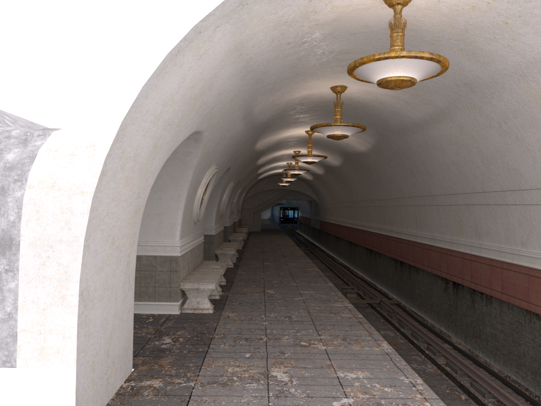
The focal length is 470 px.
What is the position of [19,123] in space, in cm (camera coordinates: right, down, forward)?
(-523, -166, 976)

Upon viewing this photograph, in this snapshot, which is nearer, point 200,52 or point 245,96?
point 200,52

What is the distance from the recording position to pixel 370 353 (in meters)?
5.93

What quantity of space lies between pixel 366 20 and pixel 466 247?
588 centimetres

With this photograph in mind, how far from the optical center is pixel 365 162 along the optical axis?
14871 mm

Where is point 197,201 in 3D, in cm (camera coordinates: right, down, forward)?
(-140, -4, 897)

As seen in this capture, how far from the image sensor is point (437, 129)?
8.71 metres

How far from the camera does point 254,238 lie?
1071 inches

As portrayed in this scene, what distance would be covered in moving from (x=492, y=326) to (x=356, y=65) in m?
6.37

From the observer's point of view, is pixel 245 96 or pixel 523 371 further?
pixel 523 371

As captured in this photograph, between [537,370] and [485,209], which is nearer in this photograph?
[537,370]

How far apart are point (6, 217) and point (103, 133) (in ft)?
4.97

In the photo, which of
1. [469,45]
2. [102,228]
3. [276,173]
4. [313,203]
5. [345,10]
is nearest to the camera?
[102,228]

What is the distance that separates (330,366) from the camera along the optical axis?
5.41m

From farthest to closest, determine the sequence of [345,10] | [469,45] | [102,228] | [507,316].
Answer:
[507,316] > [469,45] > [345,10] > [102,228]

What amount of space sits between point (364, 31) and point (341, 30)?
34cm

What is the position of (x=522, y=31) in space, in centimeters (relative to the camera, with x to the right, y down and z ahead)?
(264, -179, 490)

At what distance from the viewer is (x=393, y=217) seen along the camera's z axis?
48.3ft

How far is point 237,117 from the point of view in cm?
780

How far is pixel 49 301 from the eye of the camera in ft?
16.9

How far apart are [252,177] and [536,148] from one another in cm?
1769

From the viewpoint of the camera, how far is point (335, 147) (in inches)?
605

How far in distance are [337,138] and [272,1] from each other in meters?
4.39
